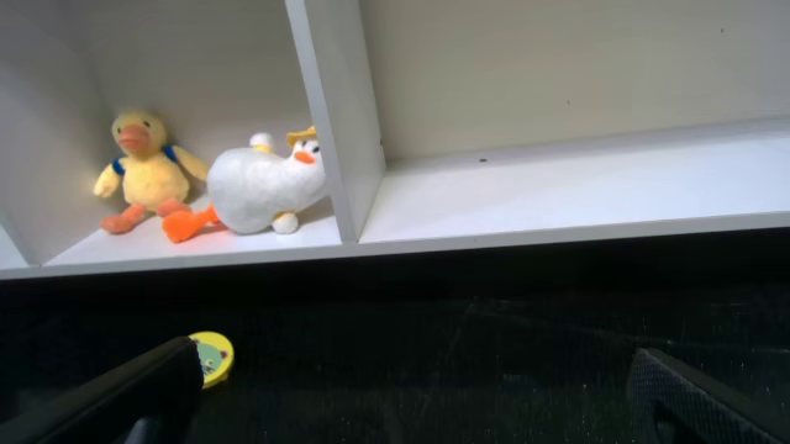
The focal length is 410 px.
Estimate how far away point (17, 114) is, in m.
0.37
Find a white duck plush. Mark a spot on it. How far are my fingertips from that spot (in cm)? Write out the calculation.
Where the fingertips would meet: at (394, 350), depth ≈ 9.9 cm
White duck plush: at (264, 185), depth ≈ 34.3 cm
Ahead = object depth - fingertip depth = 34.3 - 9.9 = 24.4 cm
Right of the fingertips ≈ -10.9 cm
Down from the fingertips ≈ -6.5 cm
Total distance = √(ahead² + right² + down²) = √(24.4² + (-10.9)² + (-6.5)²) = 27.5 cm
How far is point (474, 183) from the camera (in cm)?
40.0
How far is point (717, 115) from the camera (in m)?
0.44
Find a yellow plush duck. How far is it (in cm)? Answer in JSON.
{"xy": [154, 179], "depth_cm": 42.6}
